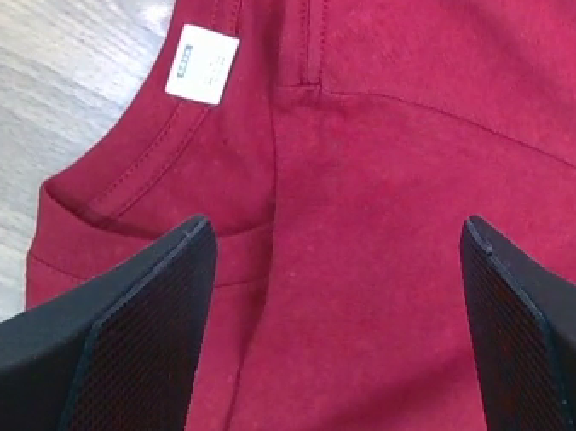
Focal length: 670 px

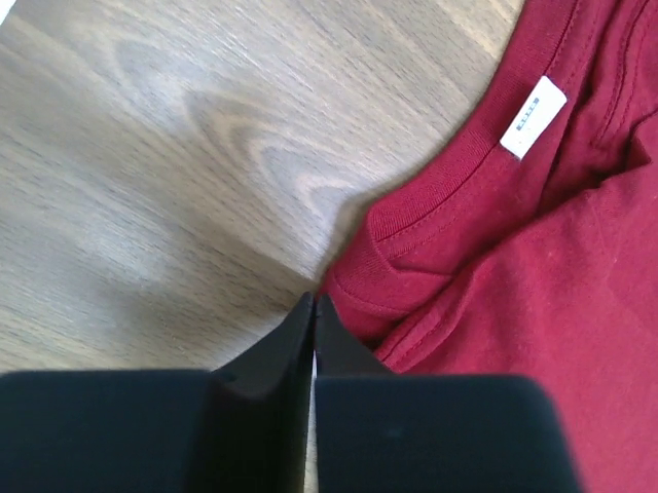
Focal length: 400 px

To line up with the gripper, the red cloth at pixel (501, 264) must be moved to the left in this image.
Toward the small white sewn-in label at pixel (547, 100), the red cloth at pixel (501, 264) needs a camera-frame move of 0.01m right, 0.06m up and 0.01m back.
